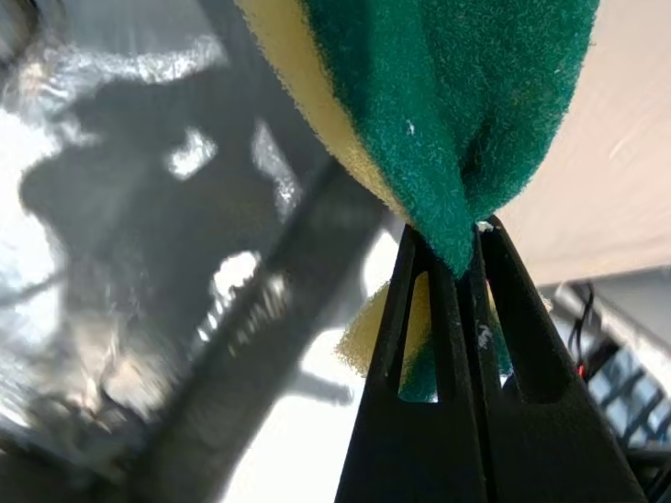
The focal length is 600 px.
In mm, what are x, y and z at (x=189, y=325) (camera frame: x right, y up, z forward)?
(-111, -57, 478)

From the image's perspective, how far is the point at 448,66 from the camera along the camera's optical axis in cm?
8.4

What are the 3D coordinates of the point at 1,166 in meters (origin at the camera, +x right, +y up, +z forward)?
(-0.236, 0.061, 0.453)

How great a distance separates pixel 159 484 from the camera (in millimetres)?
455

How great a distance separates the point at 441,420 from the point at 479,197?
39 millimetres

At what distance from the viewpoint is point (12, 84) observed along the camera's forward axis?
0.45m

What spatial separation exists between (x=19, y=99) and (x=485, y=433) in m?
0.47

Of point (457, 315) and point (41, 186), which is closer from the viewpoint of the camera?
point (457, 315)

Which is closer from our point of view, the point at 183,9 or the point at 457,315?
the point at 457,315

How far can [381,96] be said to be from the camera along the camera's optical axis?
0.08m

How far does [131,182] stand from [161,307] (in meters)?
0.10

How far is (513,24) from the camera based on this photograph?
8.1cm

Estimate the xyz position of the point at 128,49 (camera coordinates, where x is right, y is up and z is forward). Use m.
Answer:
(-0.154, 0.152, 0.465)

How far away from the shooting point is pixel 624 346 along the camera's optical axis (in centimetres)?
91.4

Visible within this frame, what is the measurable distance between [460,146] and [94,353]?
432mm

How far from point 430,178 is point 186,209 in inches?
15.99

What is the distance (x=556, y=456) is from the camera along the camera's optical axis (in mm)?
71

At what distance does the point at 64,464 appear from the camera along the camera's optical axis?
1.499 ft

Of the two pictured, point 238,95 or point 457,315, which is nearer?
point 457,315

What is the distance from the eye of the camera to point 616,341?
0.93 meters

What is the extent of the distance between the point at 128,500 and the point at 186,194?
0.23 metres
